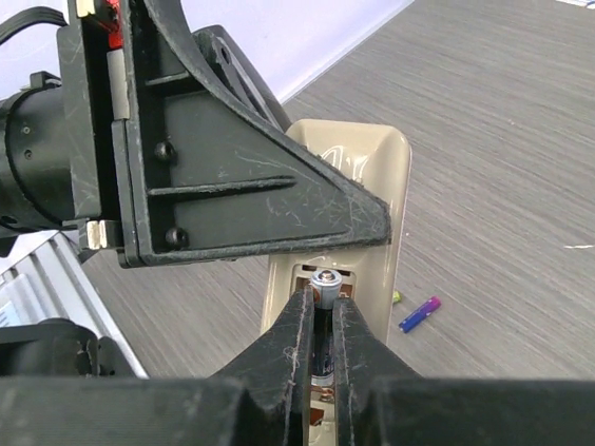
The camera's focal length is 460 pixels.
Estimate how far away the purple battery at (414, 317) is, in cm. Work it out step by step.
Actual span: about 4.4 cm
Edge pixels: (401, 329), (438, 299)
Apparent span = sqrt((438 - 401)^2 + (329 - 299)^2) = 48 px
Depth = focal length * actual span / apparent span = 460 * 4.4 / 48 = 42.2 cm
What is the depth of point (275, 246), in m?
0.15
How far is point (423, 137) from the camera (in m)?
0.54
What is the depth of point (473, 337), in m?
0.40
